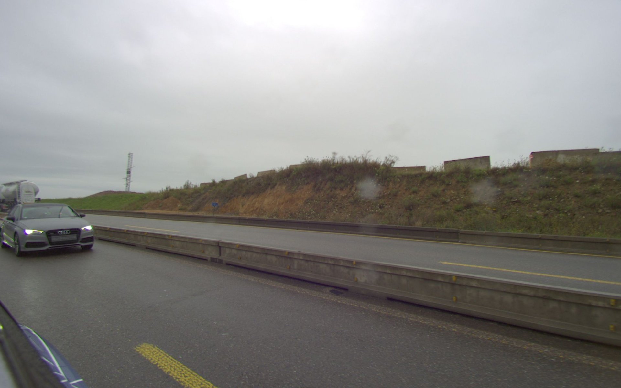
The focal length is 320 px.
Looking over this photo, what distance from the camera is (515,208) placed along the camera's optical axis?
1529cm

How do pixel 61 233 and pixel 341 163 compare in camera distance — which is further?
pixel 341 163

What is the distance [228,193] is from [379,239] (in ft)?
90.5

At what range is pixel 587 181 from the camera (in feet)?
48.6

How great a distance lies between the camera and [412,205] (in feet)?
59.2

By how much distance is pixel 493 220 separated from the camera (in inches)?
503

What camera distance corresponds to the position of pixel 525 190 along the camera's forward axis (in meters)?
15.9

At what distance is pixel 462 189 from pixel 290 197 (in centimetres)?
1236

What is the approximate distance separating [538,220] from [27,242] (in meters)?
18.0

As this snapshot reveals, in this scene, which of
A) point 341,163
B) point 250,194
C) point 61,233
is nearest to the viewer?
point 61,233

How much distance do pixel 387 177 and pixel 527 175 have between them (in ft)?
24.8

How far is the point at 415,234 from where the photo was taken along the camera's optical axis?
12.0 m

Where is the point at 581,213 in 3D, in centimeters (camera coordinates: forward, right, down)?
(1370, 1169, 84)

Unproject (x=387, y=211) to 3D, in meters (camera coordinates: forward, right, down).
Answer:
(18.80, 4.78, 1.08)

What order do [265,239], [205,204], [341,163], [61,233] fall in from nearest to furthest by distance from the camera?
[61,233] < [265,239] < [341,163] < [205,204]

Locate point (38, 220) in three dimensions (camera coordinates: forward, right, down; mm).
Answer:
(9683, -8010, 817)

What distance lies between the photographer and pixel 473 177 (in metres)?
18.1

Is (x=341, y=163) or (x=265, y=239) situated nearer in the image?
(x=265, y=239)

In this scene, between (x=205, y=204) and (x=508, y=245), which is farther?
(x=205, y=204)

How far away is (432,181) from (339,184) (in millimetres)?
6423

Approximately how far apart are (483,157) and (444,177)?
8424 mm

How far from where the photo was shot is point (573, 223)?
44.3 feet

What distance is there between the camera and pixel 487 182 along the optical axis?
17.4 m
